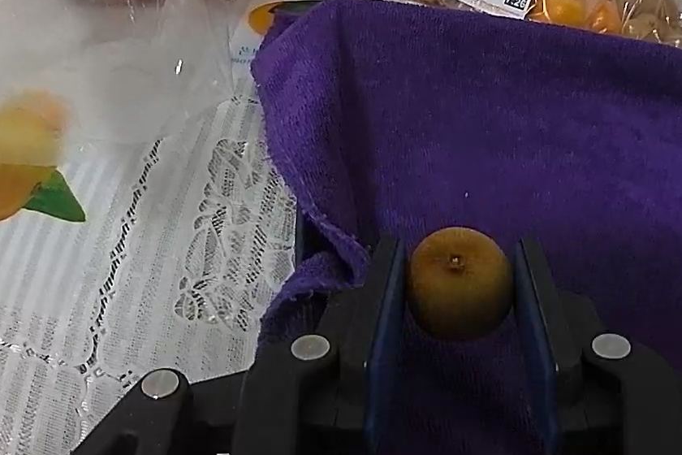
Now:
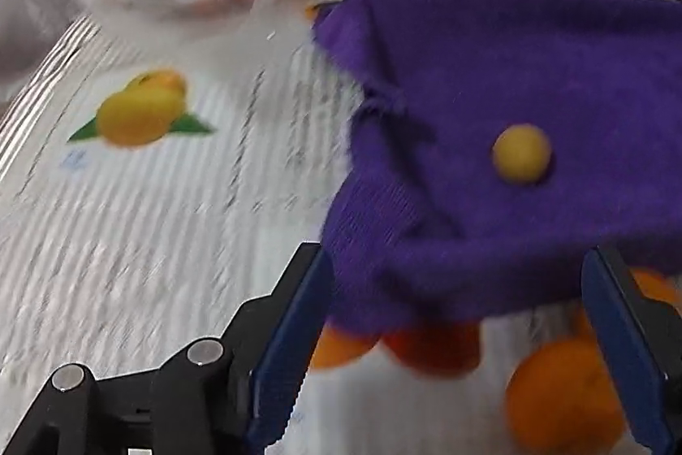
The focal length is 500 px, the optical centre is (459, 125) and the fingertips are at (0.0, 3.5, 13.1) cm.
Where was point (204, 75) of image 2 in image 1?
[91, 111]
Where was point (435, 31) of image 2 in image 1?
[441, 77]
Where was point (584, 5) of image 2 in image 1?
[650, 64]
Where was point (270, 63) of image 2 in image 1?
[182, 106]
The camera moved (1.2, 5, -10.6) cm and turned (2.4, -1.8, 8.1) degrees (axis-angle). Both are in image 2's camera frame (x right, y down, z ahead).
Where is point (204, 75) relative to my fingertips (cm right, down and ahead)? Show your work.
Same point in image 1: (91, 111)
Lens distortion: too large to triangulate
Depth ≈ 27.5 cm
Right of the camera ≈ -15.5 cm
Down from the camera ≈ -3.1 cm
From the fingertips = (right, down, depth) - fingertips = (-15.5, -3.1, 27.5) - (0.0, 3.5, 13.1) = (-15.5, -6.6, 14.4) cm
Would closing now pinch that exact spot? no
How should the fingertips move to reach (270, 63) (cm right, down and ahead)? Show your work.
Same point in image 1: (182, 106)
Lens distortion: large, but it has little effect on this depth
Without the rotation = (182, 106) rotated by (-2.4, 1.8, -8.1) degrees = (203, 165)
Parallax in y = 165 - 63 = 102 px
Pixels from centre = 165 - 125 = 40 px
Depth = (focal length · move down - pixels from centre · move ahead) / parallax = (500 · 5 - 40 · (-10.6)) / 102 = (2500 - (-424)) / 102 = 2924 / 102 = 28.7 cm
Right of the camera ≈ -11.4 cm
Down from the camera ≈ -3.7 cm
From the fingertips = (right, down, depth) - fingertips = (-11.4, -3.7, 28.7) - (0.0, 3.5, 13.1) = (-11.4, -7.2, 15.6) cm
Would closing now pinch that exact spot? no
